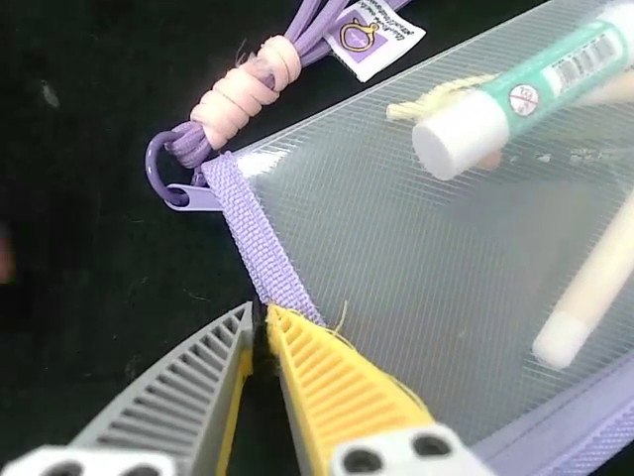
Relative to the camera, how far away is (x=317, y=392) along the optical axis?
0.094 metres

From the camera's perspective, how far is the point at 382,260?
15.1 cm

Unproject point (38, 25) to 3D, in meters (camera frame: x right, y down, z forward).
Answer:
(-0.105, -0.081, 0.176)

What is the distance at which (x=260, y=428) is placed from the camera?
142 mm

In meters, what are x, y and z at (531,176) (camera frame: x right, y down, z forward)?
(0.082, -0.020, 0.162)

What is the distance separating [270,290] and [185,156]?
0.200ft

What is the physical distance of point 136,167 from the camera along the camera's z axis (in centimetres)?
16.6

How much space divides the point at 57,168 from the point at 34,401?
8.1 cm

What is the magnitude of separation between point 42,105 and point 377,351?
0.152 meters

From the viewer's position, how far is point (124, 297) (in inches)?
6.13

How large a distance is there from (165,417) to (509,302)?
0.118 metres

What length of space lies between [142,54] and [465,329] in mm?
157

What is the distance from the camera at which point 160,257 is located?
0.522ft

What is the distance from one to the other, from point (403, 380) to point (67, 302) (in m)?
0.116

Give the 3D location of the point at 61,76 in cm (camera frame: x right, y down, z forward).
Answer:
(-9.3, -5.9, 17.2)

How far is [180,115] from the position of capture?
17.2 cm

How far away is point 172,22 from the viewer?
17.9cm

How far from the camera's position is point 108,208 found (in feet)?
0.531
